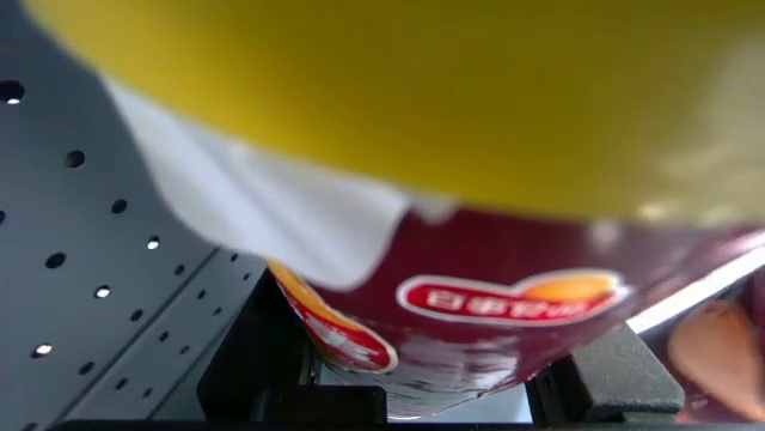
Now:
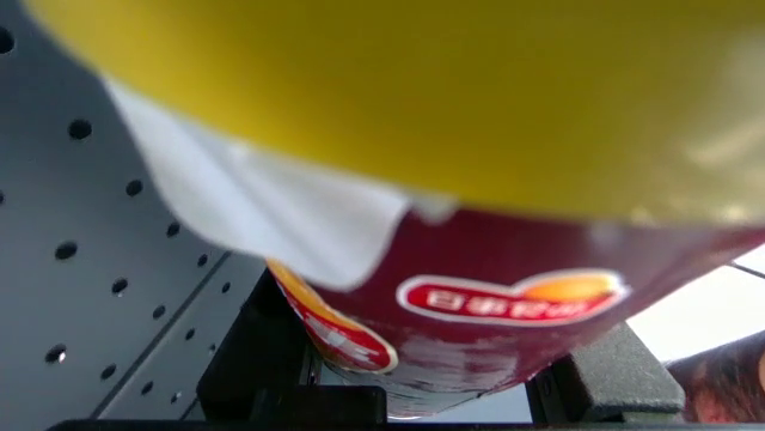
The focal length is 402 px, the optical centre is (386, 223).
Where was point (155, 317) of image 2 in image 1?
[133, 320]
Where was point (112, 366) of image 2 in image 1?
[90, 364]
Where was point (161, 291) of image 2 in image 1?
[140, 296]
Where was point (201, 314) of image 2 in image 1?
[176, 317]
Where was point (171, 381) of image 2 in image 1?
[144, 378]
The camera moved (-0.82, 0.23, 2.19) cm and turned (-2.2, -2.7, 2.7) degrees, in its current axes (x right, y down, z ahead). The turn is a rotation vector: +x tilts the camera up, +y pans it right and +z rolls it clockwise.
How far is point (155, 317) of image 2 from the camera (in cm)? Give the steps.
In image 1: (133, 320)
Lens distortion: small
Corrected for the turn = (133, 320) rotated by (2.2, 2.7, -2.7) degrees = (165, 312)
Disparity in x = 165 - 155 = 10 px
Pixels from centre = 165 - 386 = -221 px
Depth = (focal length * move right - pixels from centre * move ahead) / disparity = (402 * (-0.82) - (-221) * 2.19) / 10 = (-329.64 - (-483.99)) / 10 = 154.35 / 10 = 15.4 cm
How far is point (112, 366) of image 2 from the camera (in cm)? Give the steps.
In image 1: (90, 364)
Lens distortion: small
Corrected for the turn = (90, 364) rotated by (2.2, 2.7, -2.7) degrees = (128, 355)
Disparity in x = 128 - 112 = 16 px
Pixels from centre = 128 - 386 = -258 px
Depth = (focal length * move right - pixels from centre * move ahead) / disparity = (402 * (-0.82) - (-258) * 2.19) / 16 = (-329.64 - (-565.02)) / 16 = 235.38 / 16 = 14.7 cm
